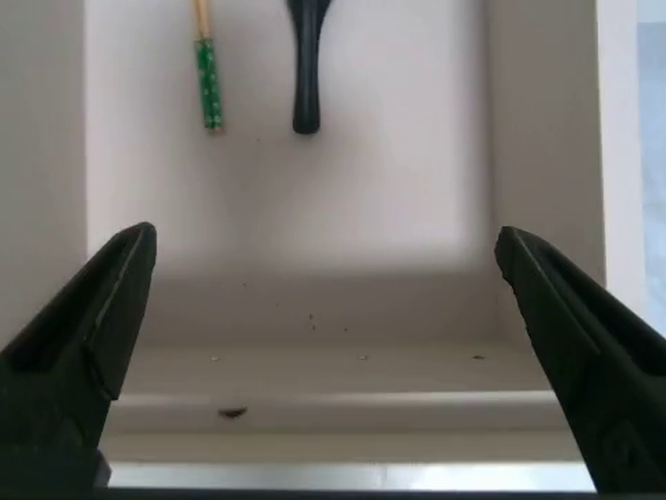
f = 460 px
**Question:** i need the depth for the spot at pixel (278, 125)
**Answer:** roughly 37.1 cm

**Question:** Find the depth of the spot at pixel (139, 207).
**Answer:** roughly 36.3 cm

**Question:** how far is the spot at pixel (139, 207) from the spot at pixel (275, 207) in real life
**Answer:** roughly 11.3 cm

